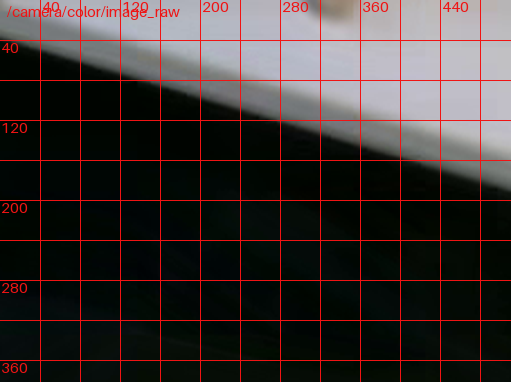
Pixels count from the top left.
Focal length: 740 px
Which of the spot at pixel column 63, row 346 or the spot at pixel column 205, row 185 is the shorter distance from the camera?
spot at pixel column 63, row 346
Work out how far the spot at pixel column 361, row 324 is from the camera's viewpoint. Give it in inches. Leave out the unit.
10.5
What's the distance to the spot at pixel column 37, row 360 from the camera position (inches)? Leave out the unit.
9.2
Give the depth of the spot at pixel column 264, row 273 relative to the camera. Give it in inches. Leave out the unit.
10.6
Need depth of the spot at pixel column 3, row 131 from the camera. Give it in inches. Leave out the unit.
11.0
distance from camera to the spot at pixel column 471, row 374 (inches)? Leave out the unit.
10.4
